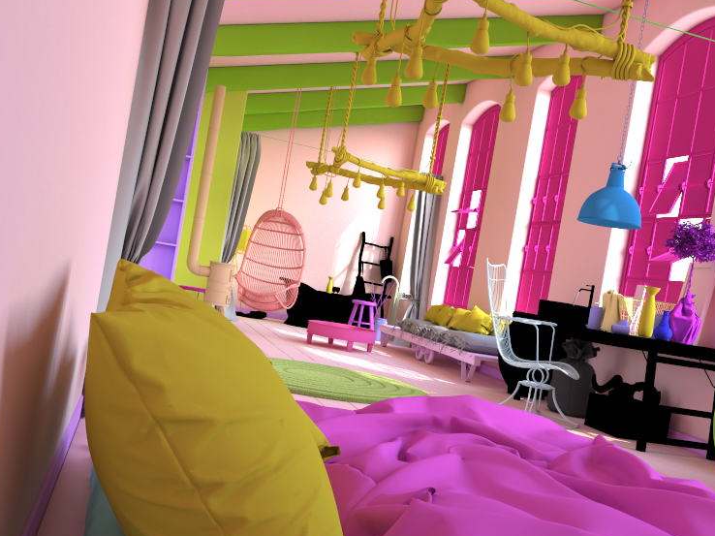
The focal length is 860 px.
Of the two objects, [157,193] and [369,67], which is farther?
[369,67]

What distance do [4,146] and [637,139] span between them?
8.07 meters

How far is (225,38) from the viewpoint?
833 centimetres

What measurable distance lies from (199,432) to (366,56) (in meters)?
4.65

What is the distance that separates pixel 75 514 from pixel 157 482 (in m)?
1.42

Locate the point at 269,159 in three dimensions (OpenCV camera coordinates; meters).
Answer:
(-1.49, -1.85, 14.72)

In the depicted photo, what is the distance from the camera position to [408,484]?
7.21ft

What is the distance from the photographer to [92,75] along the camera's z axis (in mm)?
2065

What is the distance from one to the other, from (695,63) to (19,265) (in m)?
7.68

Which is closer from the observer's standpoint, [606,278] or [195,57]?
[195,57]

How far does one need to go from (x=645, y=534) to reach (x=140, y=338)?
4.38 feet

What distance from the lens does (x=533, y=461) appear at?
106 inches

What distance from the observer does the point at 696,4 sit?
25.0ft

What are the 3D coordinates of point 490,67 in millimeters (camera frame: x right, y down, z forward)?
(857, -1289, 5566)

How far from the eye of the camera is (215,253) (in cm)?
1131

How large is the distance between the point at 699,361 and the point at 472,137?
7.21 m

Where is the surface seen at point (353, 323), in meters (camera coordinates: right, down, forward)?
(-0.07, 0.89, 13.84)

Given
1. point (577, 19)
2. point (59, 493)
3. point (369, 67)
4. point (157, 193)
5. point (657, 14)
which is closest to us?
point (59, 493)

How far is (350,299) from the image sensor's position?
13.7m

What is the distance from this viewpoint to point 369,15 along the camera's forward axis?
27.8 feet

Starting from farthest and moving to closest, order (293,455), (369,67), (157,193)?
(369,67)
(157,193)
(293,455)

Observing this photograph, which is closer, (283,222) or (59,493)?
(59,493)

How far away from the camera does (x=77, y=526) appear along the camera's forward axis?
2.58 m
